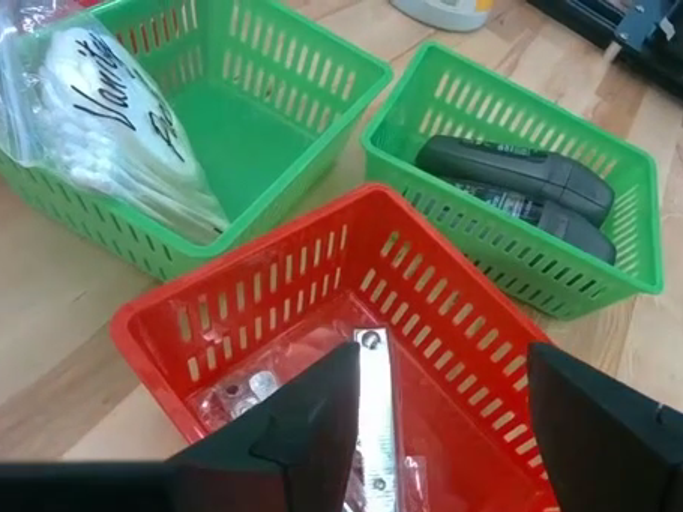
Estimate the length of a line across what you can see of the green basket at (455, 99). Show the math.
True span ≈ 15.1 cm
Edges: (376, 116), (660, 268)
Span in the image = √((660 - 376)² + (268 - 116)²) = 322 px
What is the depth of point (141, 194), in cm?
16.7
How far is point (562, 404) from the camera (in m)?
0.087
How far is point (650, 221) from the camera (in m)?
0.248
